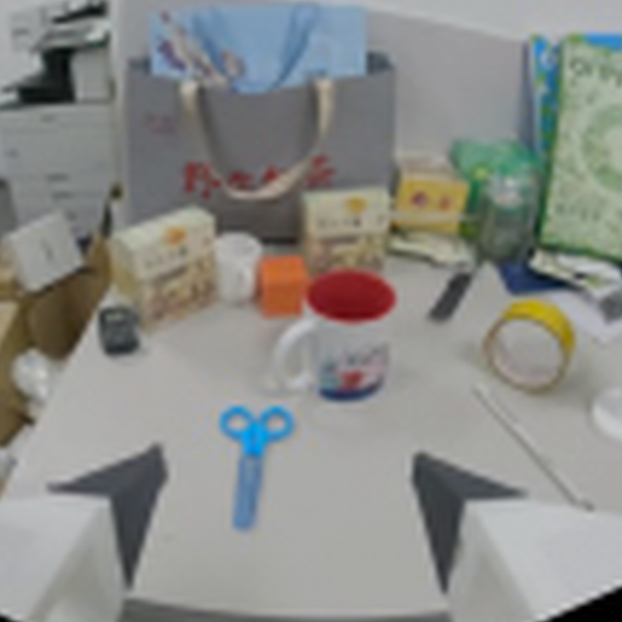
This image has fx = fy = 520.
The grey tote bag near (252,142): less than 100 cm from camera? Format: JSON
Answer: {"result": true}
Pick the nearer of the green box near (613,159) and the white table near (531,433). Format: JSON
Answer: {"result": "white table"}
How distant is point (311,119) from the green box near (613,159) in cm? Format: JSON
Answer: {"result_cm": 41.7}
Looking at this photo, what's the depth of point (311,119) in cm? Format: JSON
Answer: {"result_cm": 53.8}
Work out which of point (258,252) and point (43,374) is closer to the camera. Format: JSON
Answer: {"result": "point (258,252)"}
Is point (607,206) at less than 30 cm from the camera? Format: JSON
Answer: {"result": false}
